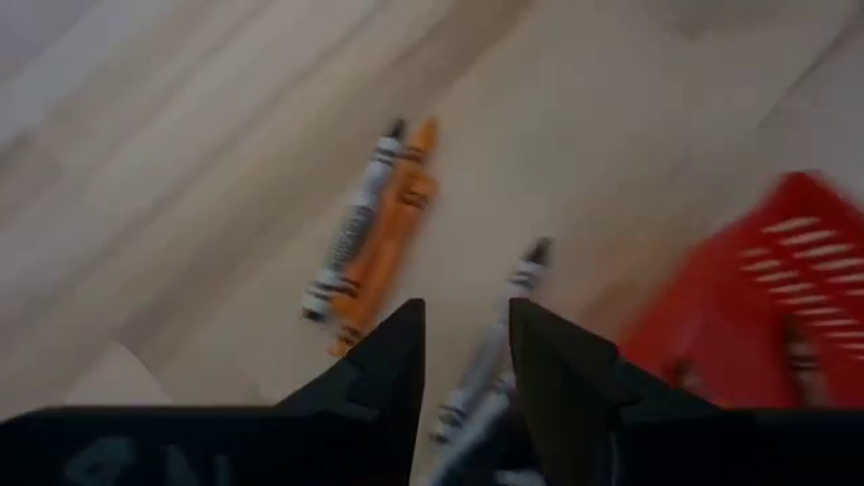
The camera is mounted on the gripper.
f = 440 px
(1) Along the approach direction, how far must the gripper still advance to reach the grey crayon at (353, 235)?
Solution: Looks like 7.2cm.
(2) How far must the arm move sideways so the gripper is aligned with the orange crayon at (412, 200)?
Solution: From here, 2.0cm left.
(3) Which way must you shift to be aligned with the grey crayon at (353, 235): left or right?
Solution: Left, no doubt.
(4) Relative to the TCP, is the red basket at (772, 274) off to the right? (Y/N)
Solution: Y.
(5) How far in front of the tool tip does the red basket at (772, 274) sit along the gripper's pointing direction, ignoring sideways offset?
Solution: Around 6.0cm to go.
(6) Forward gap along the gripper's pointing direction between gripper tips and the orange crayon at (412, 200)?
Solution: Roughly 8.0cm.
